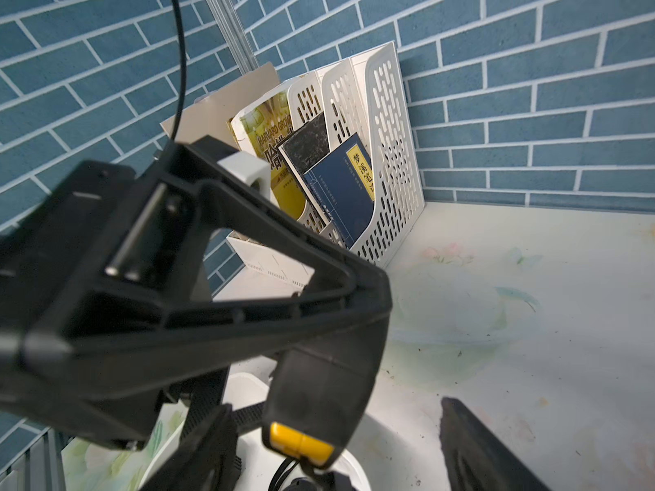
Estimate, in the real 3D scene, the distance from point (93, 92) to point (590, 363). Approximately 79.7 cm
From where this photo was taken, how far away is point (565, 131)? Approximately 40.0 cm
Between point (590, 363) and point (93, 92), what's closest to the camera? Point (590, 363)
